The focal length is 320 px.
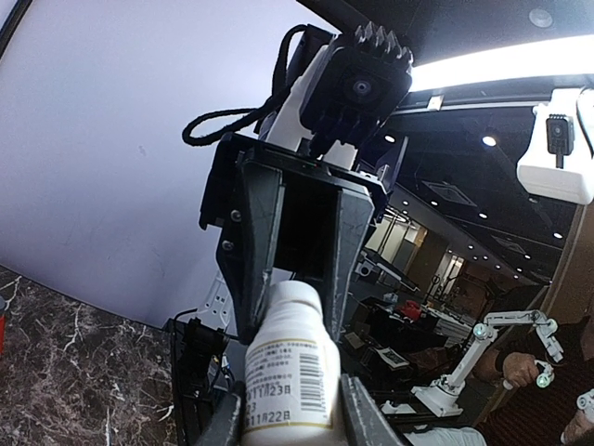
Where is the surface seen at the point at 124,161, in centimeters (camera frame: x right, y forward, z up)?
(-39.4, 68.4, 15.1)

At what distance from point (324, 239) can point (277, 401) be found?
0.356ft

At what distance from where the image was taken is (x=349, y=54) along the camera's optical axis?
106 millimetres

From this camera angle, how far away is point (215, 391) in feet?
1.91

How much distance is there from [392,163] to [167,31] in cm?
65.5

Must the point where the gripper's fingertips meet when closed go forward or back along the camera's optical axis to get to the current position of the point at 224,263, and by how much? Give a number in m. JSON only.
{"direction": "forward", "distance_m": 0.076}

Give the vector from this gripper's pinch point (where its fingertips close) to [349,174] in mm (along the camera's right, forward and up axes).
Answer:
(32, 87, 83)

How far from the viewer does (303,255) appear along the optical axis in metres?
0.19

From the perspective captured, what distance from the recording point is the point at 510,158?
3.23 m

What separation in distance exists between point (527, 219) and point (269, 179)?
5.22 m

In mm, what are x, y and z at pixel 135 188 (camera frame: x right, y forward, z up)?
(-371, 707, 87)

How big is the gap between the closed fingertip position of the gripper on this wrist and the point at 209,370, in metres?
0.64

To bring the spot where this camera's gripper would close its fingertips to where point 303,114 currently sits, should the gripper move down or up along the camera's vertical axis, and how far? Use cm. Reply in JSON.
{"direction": "up", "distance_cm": 10.2}

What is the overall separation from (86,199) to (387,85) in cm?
76.8

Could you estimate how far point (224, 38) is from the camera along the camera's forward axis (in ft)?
2.28

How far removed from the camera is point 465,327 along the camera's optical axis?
364.9cm

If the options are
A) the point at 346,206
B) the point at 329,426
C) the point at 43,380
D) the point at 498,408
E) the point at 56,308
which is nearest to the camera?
the point at 329,426

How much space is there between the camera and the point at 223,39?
27.30 inches

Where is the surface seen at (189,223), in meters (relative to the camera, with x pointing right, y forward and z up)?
(-0.249, 0.772, 0.002)

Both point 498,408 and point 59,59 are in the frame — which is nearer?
point 59,59

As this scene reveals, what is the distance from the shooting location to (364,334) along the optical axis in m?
3.43

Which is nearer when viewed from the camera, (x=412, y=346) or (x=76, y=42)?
(x=76, y=42)

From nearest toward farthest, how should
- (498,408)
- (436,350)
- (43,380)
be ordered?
(43,380) → (498,408) → (436,350)

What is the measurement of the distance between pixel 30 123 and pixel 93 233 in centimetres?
33.0

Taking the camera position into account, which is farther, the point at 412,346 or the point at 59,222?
the point at 412,346

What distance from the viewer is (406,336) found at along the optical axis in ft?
10.96

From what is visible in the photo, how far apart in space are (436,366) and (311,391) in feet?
12.51
